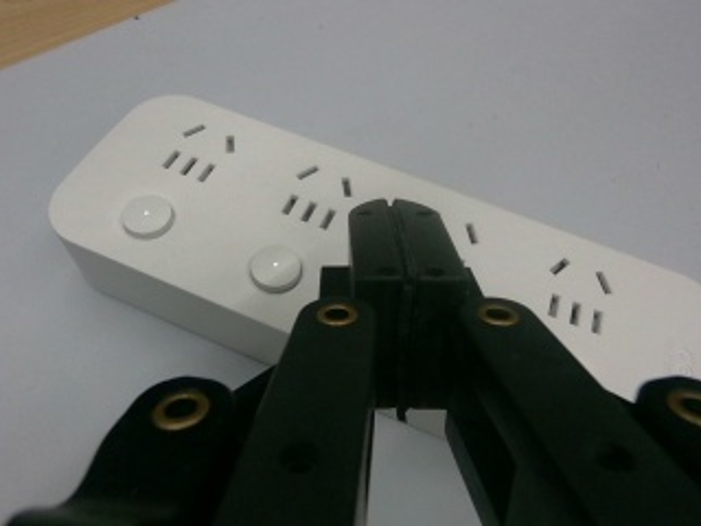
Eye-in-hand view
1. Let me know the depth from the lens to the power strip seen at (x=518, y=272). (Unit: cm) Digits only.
14.2
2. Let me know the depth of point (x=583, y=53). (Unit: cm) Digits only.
25.2
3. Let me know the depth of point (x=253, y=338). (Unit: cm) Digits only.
14.1
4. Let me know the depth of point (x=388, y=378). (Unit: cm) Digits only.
8.9
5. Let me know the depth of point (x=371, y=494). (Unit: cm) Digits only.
13.6
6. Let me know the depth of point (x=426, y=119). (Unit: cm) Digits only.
21.7
